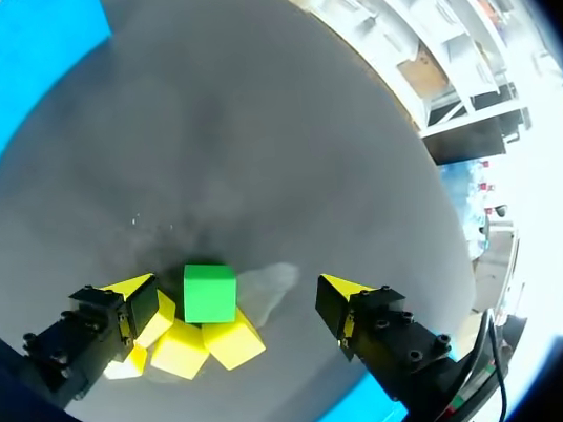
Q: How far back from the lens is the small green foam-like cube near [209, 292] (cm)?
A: 10.8 cm
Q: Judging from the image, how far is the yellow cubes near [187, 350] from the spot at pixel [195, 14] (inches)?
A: 10.2 in
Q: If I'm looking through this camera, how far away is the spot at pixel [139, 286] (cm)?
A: 7.8 cm
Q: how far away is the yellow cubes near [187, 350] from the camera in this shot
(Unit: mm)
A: 104 mm
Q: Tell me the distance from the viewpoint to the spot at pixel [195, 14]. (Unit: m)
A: 0.127 m
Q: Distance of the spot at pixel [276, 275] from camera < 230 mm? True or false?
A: true
